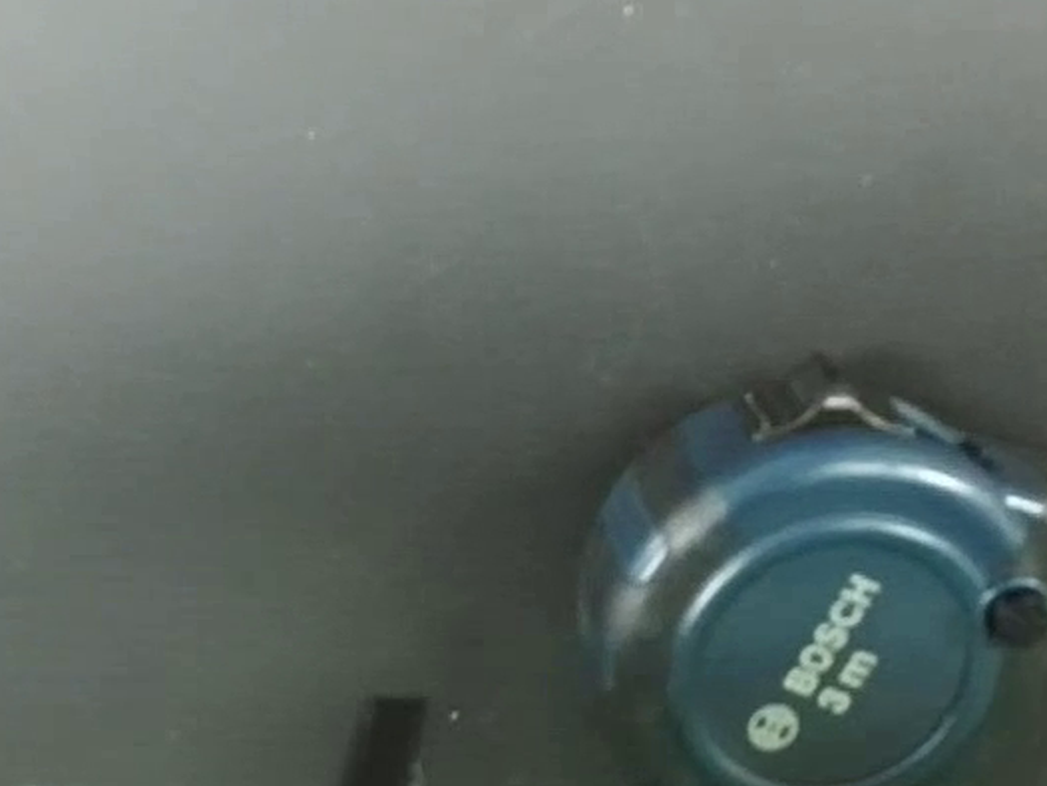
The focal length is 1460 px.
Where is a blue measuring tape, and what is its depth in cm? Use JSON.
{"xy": [837, 657], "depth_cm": 18.6}
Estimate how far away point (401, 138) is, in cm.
18.9
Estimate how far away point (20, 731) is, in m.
0.223
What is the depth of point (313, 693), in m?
0.222
